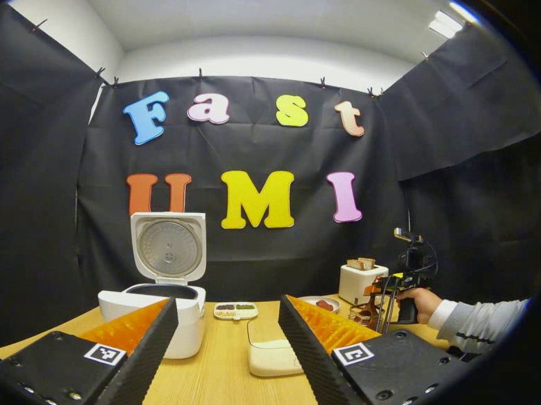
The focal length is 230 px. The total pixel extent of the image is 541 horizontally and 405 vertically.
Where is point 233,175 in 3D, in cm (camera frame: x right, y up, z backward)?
(-17.0, 14.3, -102.7)

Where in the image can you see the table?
(216, 395)

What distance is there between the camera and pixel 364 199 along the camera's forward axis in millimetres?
1105

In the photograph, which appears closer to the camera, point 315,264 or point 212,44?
point 315,264

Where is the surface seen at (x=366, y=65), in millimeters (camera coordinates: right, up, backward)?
(1099, 1637, -1784)

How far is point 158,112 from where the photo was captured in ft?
3.283

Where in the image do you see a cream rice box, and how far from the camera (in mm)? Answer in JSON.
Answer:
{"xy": [273, 358], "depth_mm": 353}

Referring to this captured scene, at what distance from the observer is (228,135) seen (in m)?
1.055

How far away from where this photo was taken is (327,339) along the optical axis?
0.089 metres

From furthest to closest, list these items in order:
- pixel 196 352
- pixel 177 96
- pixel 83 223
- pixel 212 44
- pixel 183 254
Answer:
pixel 212 44 > pixel 177 96 > pixel 83 223 > pixel 183 254 > pixel 196 352

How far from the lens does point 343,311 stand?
26.86 inches

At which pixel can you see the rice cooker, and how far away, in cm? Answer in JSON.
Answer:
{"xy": [189, 330], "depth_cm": 36.9}

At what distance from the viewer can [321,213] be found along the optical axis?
1079 mm

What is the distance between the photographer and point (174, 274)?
62.6 cm

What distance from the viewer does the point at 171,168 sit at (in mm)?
972

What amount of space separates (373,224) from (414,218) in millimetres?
268

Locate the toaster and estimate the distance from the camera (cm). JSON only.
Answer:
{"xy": [362, 282], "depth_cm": 69.2}

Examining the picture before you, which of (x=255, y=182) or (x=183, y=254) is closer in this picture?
(x=183, y=254)

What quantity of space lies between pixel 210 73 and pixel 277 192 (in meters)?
0.944

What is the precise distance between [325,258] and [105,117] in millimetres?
1455

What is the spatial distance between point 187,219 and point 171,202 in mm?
395
